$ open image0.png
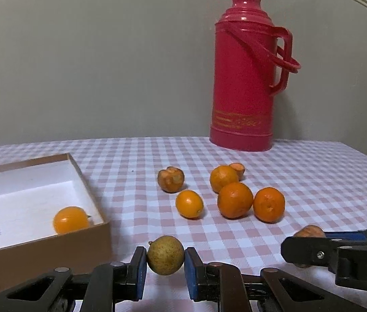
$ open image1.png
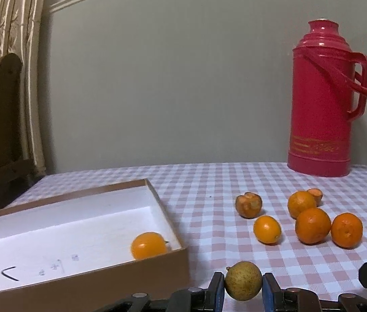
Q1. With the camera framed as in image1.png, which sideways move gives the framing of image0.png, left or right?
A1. Right

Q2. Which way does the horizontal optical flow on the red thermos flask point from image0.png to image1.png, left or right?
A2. Right

